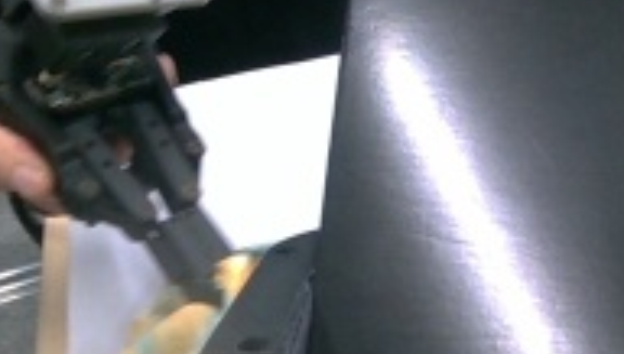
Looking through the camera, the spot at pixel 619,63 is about ten centimetres away.
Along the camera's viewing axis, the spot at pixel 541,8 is eleven centimetres out.
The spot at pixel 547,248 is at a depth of eight centimetres.
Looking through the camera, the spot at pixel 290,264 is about nine centimetres away.
